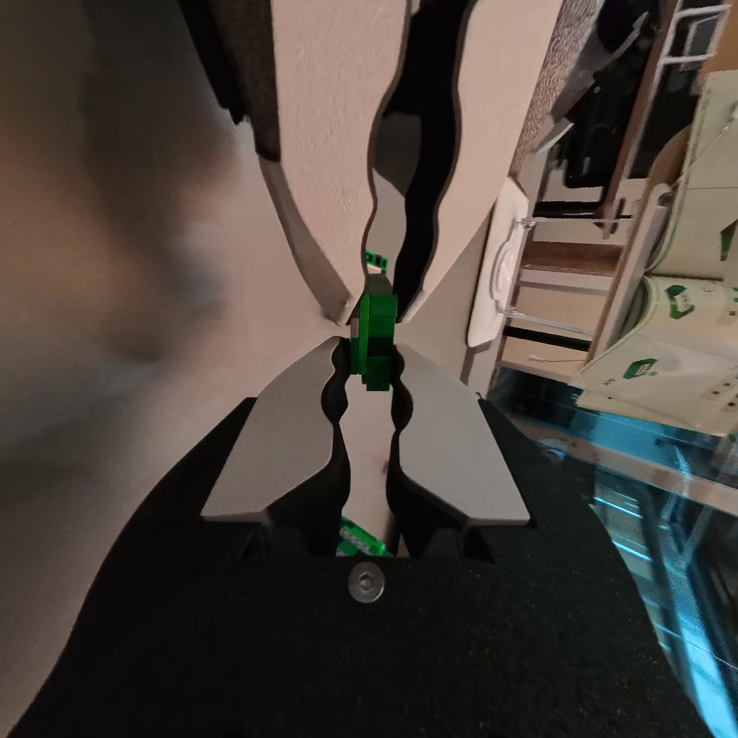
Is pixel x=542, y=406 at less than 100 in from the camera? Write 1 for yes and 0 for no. 0
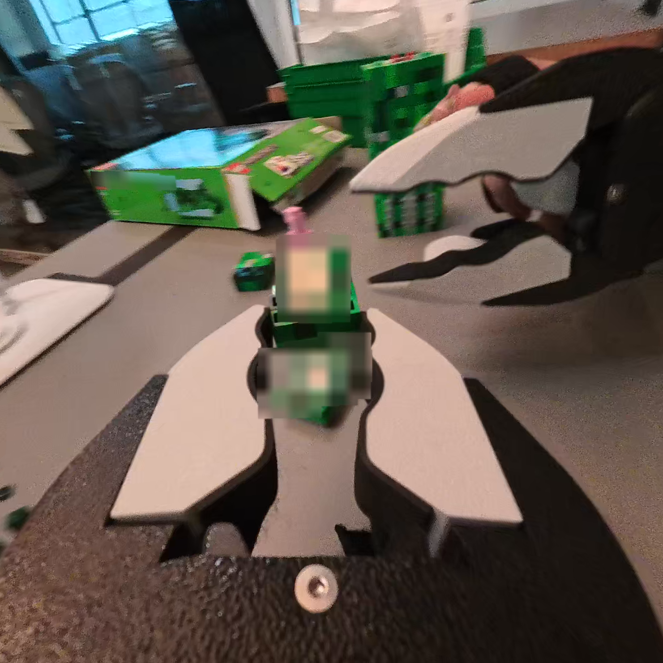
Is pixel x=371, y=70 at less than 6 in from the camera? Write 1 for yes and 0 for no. 0
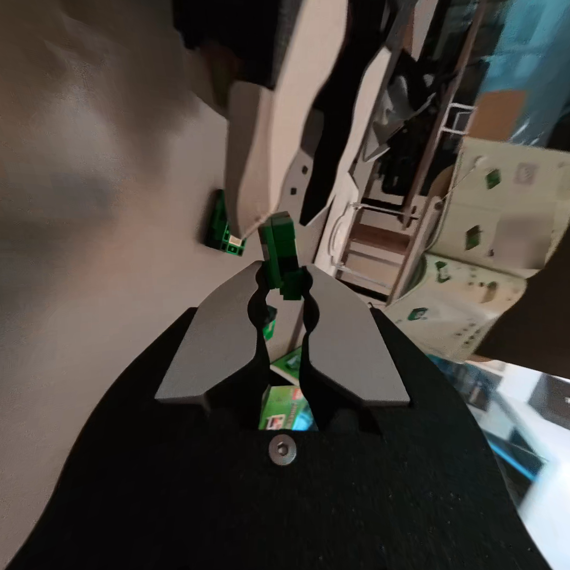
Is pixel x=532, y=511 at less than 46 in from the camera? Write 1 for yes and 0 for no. 0
